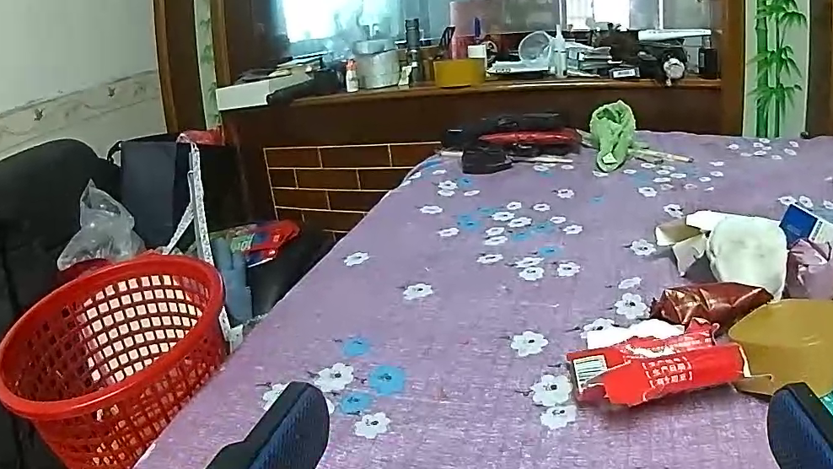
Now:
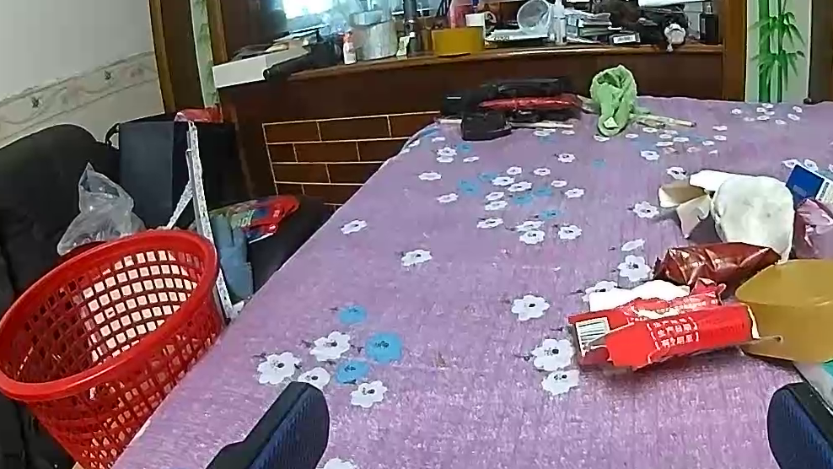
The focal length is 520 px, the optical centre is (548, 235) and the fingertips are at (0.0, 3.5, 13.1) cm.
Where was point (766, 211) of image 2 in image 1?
[760, 251]
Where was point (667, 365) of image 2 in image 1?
[661, 402]
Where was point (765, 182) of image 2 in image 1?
[759, 223]
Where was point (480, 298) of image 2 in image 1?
[481, 333]
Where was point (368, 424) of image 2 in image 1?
[372, 454]
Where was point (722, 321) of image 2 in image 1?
[715, 360]
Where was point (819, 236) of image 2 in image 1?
[811, 276]
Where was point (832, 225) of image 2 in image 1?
[824, 265]
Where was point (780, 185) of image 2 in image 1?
[774, 226]
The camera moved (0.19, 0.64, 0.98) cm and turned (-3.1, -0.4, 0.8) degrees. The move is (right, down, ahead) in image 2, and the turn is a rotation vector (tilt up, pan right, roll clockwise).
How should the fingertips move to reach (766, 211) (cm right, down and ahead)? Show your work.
Match in image 1: (760, 251)
Lens distortion: small
With the camera's turn undone = (760, 251) rotated by (3.1, 0.4, -0.8) degrees = (764, 220)
Parallax in y = 220 − 211 = 9 px, too small to triangulate
Depth ≈ 30.1 cm
Right of the camera ≈ 13.5 cm
Down from the camera ≈ -1.5 cm
From the fingertips = (right, down, depth) − fingertips = (13.5, -1.5, 30.1) − (0.0, 3.5, 13.1) = (13.5, -5.0, 17.0) cm
Would the fingertips close on that exact spot? no
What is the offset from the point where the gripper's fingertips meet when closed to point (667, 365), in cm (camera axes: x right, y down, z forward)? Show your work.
Match in image 1: (661, 402)
Lens distortion: small
With the camera's turn undone = (661, 402) rotated by (3.1, 0.4, -0.8) degrees = (665, 370)
Parallax in y = 370 − 365 = 5 px, too small to triangulate
Depth ≈ 25.4 cm
Right of the camera ≈ 6.0 cm
Down from the camera ≈ 6.6 cm
From the fingertips = (right, down, depth) − fingertips = (6.0, 6.6, 25.4) − (0.0, 3.5, 13.1) = (6.0, 3.1, 12.3) cm
Would the fingertips close on that exact spot? no
